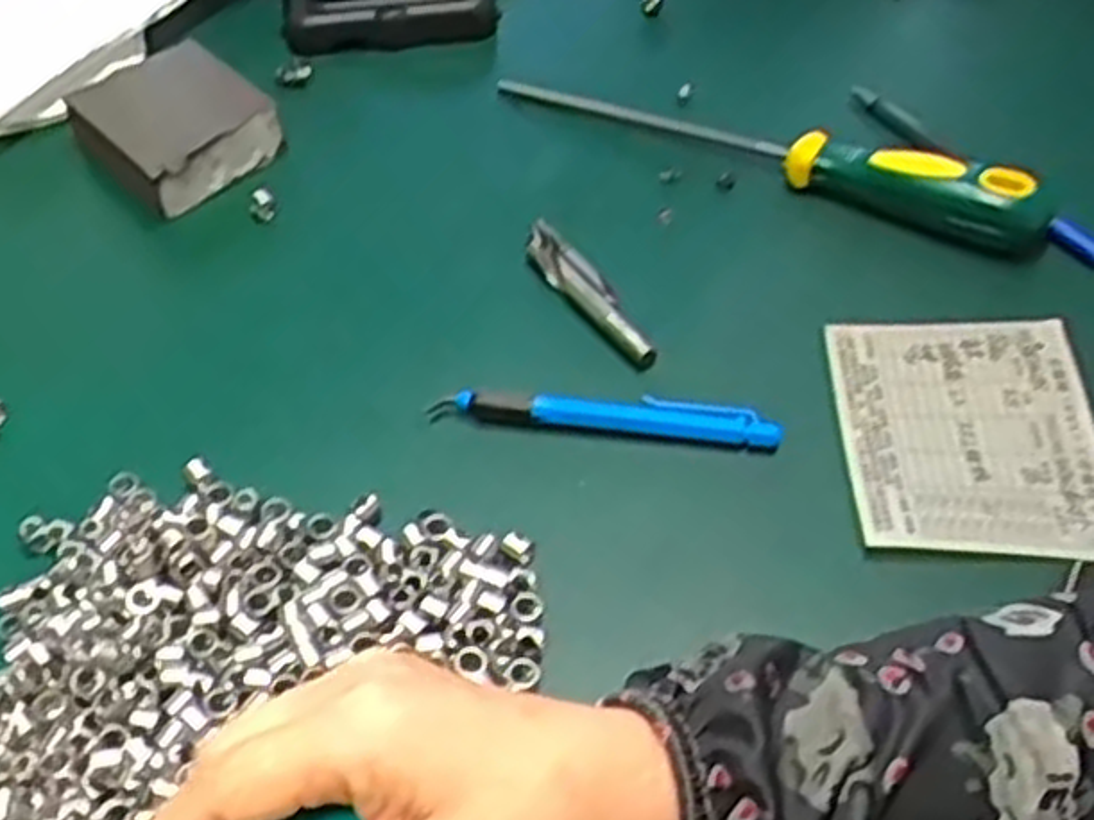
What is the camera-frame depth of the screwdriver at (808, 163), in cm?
52.2
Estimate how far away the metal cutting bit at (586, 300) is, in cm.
48.0
